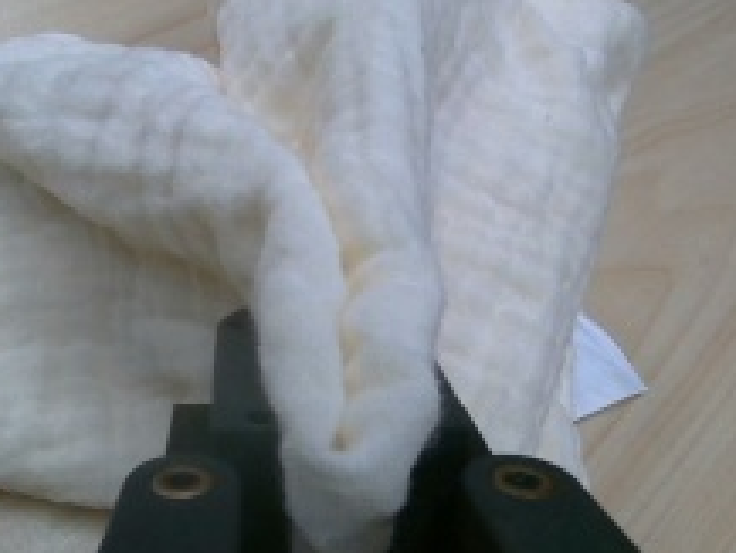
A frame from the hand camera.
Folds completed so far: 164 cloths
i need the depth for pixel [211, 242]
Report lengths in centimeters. approx. 9.4 centimeters
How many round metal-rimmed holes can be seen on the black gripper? Two
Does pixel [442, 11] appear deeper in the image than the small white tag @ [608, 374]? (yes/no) no
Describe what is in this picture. A black gripper is holding a bunched-up cream-white cloth above a light wood-grain surface.
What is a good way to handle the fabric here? Pinch a fold and lift gently
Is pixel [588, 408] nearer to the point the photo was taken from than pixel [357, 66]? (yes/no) no
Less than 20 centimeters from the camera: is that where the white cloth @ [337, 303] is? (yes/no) yes
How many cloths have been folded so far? 164 cloths
